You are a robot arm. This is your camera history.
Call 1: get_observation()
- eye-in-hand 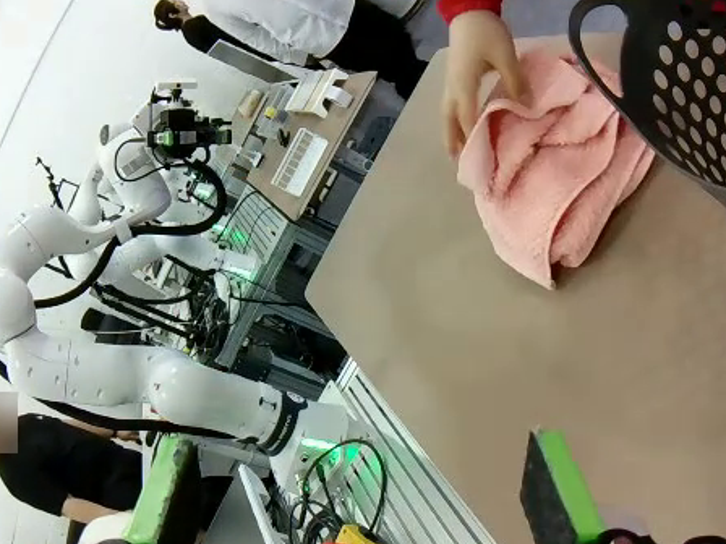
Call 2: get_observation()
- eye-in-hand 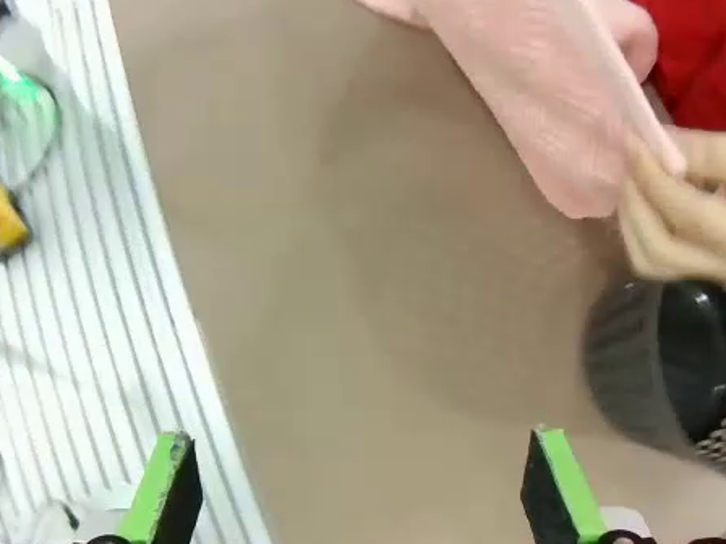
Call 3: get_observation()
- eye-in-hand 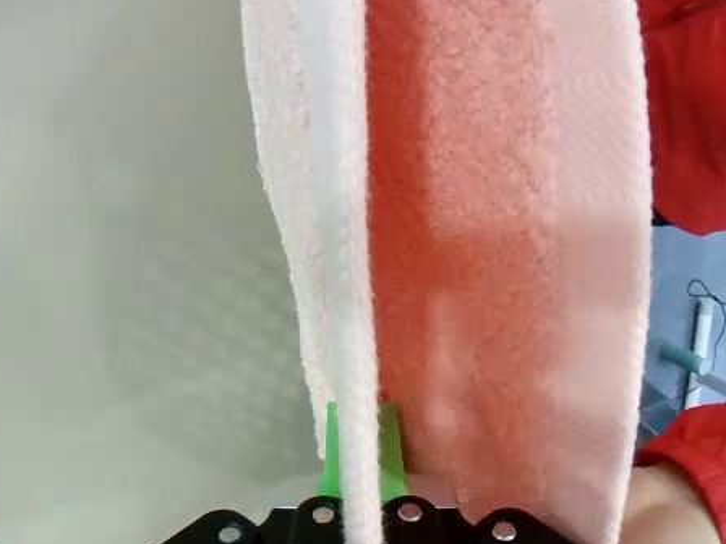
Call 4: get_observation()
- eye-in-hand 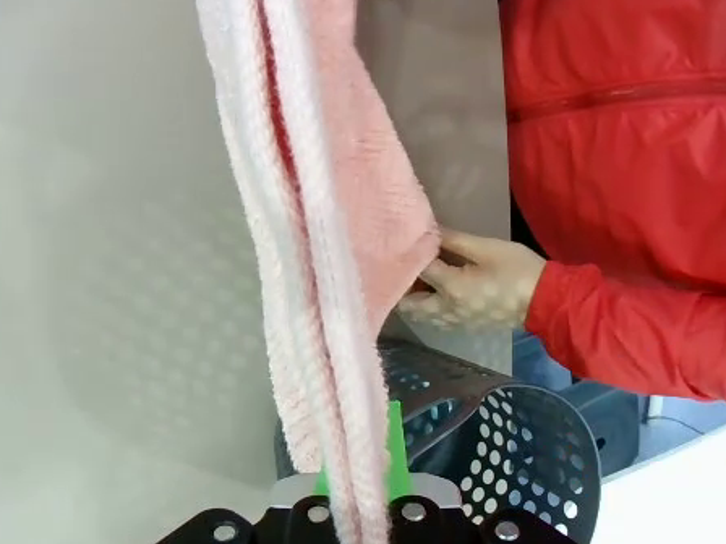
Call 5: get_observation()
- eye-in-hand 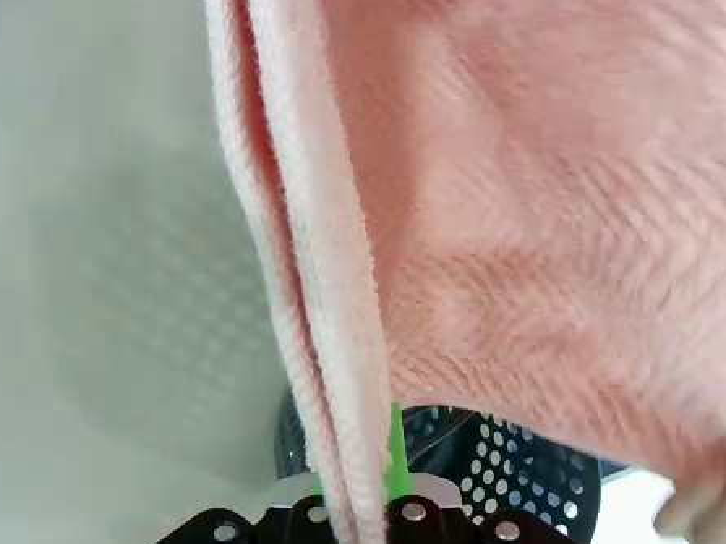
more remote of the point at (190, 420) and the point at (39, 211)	The point at (190, 420).
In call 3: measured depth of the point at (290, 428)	49.1 centimeters.
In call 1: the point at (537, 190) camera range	62.1 centimeters.
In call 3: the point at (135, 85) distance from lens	40.8 centimeters.
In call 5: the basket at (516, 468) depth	50.8 centimeters.
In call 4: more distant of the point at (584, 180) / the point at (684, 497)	The point at (684, 497).
